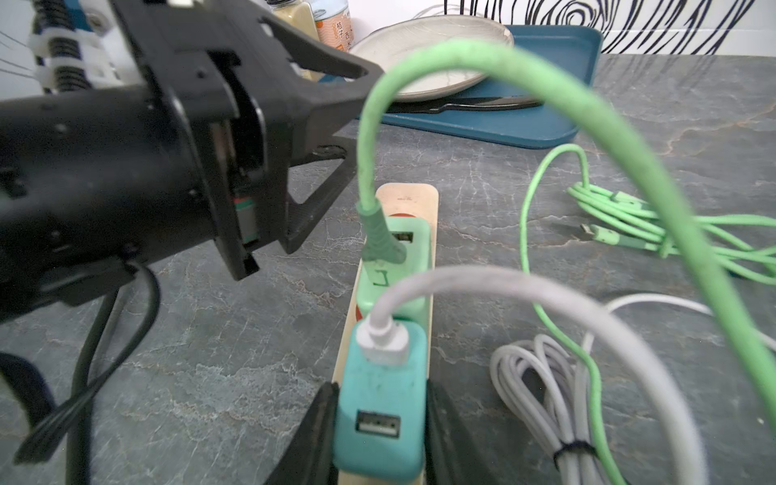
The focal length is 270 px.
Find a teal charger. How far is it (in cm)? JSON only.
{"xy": [381, 408], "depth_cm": 7.5}
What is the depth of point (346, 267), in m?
0.20
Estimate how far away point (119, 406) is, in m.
0.17
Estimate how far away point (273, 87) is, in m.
0.08
